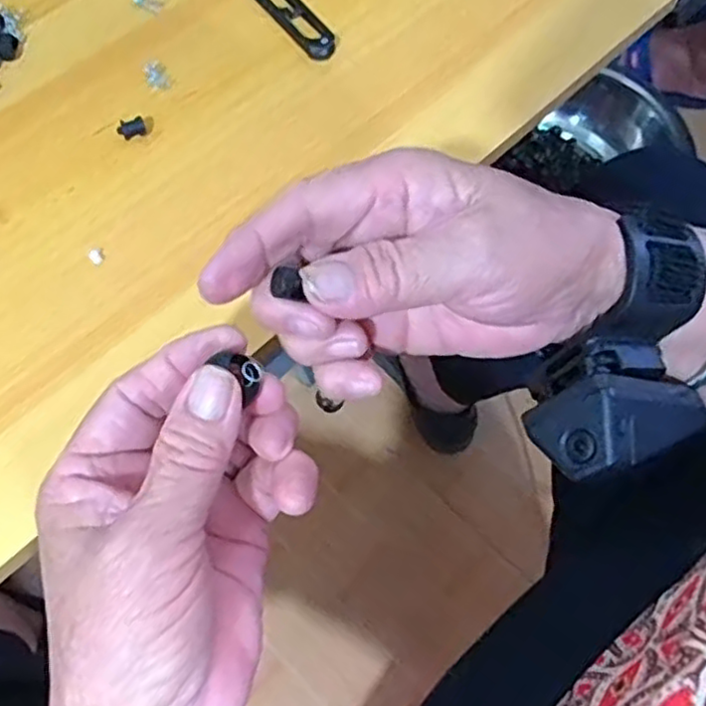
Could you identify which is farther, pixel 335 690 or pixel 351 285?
pixel 335 690

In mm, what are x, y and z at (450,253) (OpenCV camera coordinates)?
(28, -28, 202)

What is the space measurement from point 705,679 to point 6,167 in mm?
358

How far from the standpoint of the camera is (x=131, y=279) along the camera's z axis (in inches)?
12.59

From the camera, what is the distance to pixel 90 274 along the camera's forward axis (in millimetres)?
321

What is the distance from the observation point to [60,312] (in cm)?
31.1

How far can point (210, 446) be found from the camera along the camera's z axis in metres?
0.187

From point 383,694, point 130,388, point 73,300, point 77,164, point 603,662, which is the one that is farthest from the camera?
point 383,694

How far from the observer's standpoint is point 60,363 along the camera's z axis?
300mm

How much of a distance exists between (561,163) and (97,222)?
744 millimetres

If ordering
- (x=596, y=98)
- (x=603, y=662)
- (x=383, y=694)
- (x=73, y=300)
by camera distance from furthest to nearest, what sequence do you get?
(x=596, y=98), (x=383, y=694), (x=73, y=300), (x=603, y=662)

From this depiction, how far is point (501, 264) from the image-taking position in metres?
0.201

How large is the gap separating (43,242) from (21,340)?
5.4 cm

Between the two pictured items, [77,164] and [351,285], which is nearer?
[351,285]

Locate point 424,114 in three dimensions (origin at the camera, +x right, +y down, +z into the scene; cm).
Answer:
(3.7, -12.7, 37.8)

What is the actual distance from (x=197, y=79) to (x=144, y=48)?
36 millimetres

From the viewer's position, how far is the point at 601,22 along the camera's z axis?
413 mm

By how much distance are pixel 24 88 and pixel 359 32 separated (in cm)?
18.8

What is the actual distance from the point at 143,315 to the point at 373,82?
0.188 m

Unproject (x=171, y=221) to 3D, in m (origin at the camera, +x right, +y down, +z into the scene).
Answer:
(-0.089, -0.065, 0.338)

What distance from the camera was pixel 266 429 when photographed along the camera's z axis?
0.207 meters

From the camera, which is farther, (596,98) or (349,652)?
(596,98)

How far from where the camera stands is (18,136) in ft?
1.159
